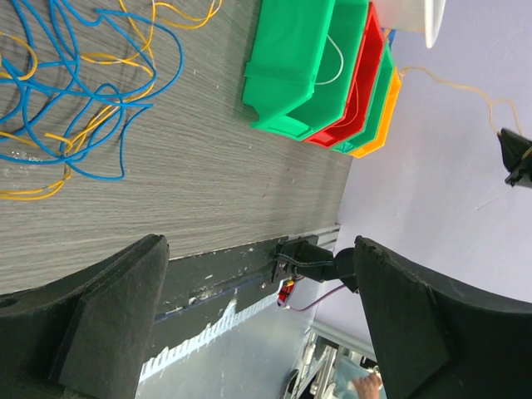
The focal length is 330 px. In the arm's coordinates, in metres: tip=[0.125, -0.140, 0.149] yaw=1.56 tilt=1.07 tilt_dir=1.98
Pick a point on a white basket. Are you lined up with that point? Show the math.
White basket: pixel (414, 16)
Spot straight below the gripper: (76, 175)
Offset right in the picture ≈ 0.350 m
Offset up in the picture ≈ 0.095 m
Picture right, in the arm's axes = (cos(yaw), sin(yaw)) = (cos(1.56), sin(1.56)) = (0.011, 1.000)
Picture up, in the arm's axes = (-sin(yaw), cos(yaw)) = (-1.000, 0.011)
Move = offset right × picture right + offset up × picture up = 0.350 × (0.011, 1.000) + 0.095 × (-1.000, 0.011) = (-0.091, 0.351) m
Target = tip + move = (0.125, -0.140) + (-0.091, 0.351) = (0.034, 0.211) m
Distance to move = √((-0.091)² + 0.351²) = 0.363 m
Lined up (within 0.02 m)? 0.363 ≥ 0.02, so no
